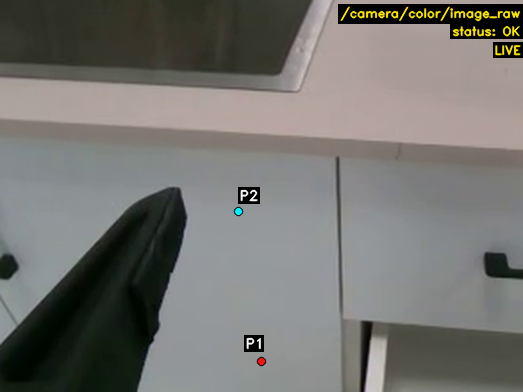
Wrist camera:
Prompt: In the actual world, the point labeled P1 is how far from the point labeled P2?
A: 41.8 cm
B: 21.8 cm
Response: B

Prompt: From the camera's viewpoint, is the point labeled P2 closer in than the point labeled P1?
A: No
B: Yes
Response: B

